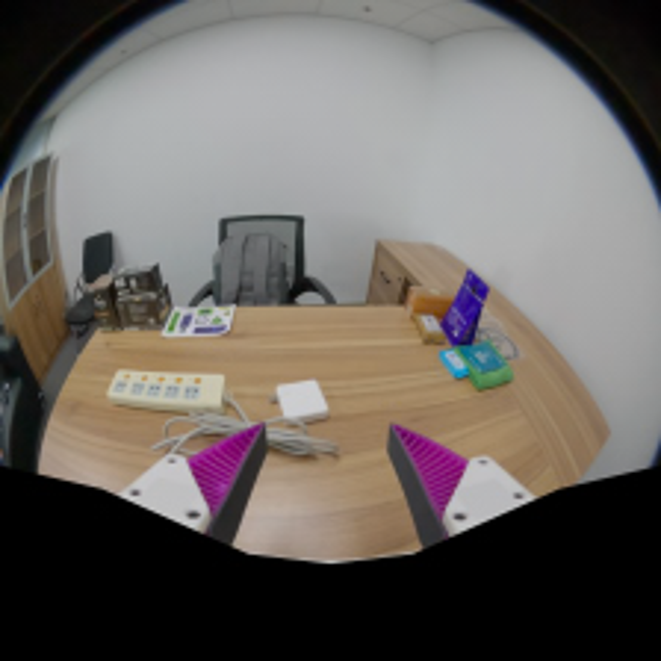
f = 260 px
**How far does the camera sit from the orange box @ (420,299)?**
0.716 m

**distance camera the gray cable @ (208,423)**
0.348 m

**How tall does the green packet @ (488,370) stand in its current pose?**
0.032 m

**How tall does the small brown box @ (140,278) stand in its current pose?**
0.166 m

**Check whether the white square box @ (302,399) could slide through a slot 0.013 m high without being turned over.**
no

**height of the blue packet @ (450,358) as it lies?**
0.023 m

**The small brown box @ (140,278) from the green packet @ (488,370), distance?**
0.878 m

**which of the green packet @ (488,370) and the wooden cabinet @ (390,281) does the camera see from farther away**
the wooden cabinet

